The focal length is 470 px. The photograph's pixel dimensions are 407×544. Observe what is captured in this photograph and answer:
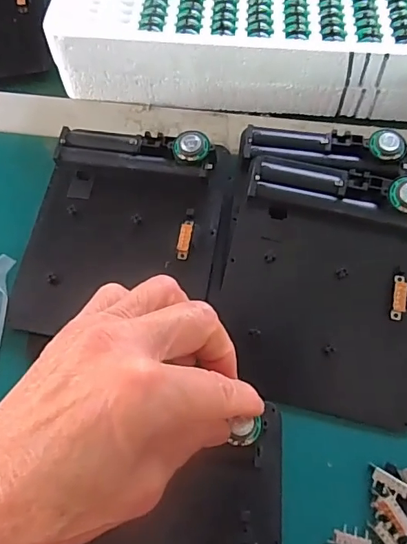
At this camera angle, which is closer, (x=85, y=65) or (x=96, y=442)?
(x=96, y=442)

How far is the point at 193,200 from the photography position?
0.275m

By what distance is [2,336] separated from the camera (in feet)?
0.861

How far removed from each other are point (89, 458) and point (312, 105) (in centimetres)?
27.9

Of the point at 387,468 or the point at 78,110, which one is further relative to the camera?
the point at 78,110

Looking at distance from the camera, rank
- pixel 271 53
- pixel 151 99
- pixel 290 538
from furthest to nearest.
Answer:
pixel 151 99 > pixel 271 53 > pixel 290 538

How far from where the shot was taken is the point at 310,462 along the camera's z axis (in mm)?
245

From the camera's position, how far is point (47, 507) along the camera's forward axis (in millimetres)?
162

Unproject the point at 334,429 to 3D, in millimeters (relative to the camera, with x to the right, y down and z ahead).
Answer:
(68, 80, 253)

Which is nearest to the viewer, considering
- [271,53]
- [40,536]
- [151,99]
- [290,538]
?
[40,536]

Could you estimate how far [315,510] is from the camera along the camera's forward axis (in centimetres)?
23.6

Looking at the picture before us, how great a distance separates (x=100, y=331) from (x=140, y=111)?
214 mm

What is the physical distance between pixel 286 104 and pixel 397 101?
79 mm

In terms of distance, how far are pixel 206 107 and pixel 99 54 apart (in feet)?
0.283

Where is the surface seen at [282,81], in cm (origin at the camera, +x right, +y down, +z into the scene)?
(5.5, -13.4, 31.8)

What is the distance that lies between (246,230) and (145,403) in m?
0.134

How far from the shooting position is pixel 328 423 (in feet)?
0.833

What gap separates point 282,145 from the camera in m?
0.283

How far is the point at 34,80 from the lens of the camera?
359 mm

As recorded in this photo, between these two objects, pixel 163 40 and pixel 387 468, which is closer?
pixel 387 468

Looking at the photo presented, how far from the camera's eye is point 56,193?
0.288 metres

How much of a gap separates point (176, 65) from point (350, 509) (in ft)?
0.919

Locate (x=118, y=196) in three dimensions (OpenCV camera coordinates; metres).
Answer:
(-0.052, -0.047, 0.282)
